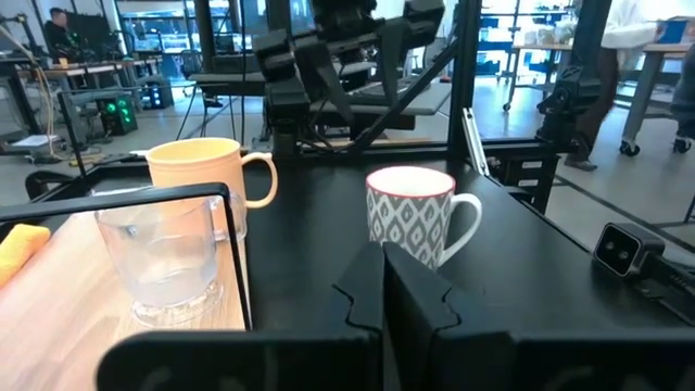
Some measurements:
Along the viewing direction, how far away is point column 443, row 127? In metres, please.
0.878 metres or so.

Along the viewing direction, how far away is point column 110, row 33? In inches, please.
Approximately 166.7 inches.

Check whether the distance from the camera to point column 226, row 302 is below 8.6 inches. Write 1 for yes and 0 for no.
0

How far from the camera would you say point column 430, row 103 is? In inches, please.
It's roughly 36.7 inches from the lens.

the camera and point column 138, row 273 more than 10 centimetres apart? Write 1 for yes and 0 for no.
1

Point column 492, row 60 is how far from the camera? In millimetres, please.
About 4701 millimetres from the camera.

